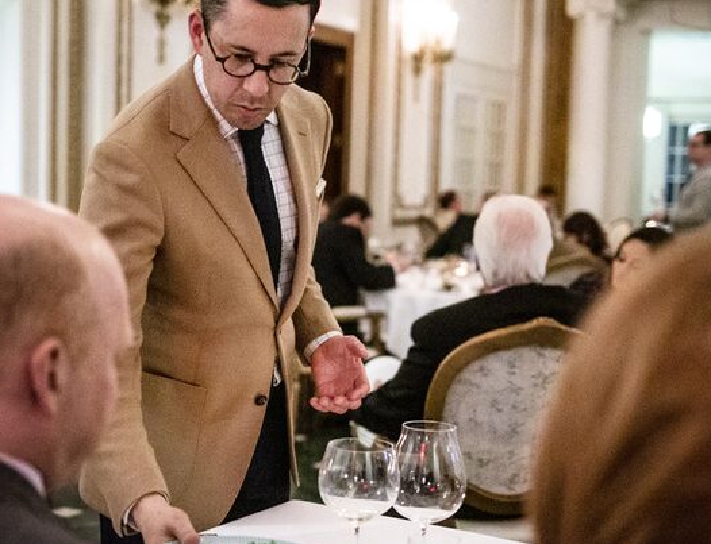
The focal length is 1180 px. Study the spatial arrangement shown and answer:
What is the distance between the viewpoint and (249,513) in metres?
2.19

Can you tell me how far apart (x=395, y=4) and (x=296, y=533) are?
770cm

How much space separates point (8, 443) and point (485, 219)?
2228 millimetres

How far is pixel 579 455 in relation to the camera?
69 centimetres

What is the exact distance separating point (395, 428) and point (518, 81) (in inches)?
344

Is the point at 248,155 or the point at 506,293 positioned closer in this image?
the point at 248,155

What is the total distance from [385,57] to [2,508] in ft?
27.3

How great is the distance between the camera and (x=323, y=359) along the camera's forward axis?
2.16 m

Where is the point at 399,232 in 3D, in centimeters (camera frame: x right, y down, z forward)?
(35, -31, 951)

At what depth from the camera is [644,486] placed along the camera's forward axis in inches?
25.8

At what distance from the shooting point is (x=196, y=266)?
197 cm

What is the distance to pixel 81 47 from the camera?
635 cm

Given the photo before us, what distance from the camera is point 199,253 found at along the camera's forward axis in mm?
1966

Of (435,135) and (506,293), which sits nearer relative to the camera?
(506,293)

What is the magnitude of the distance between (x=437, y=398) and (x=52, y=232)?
185cm

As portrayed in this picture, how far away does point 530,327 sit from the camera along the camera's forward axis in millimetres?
2761

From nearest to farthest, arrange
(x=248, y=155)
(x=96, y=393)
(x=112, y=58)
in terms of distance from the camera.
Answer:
(x=96, y=393), (x=248, y=155), (x=112, y=58)

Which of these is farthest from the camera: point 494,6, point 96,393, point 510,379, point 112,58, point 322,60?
point 494,6

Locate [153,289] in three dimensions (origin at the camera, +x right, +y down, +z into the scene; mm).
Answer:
(-342, 30, 2016)

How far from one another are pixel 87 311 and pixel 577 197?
33.5 feet

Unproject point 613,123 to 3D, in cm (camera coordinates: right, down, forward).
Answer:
(239, -138, 1096)

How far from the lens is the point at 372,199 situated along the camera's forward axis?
923 centimetres
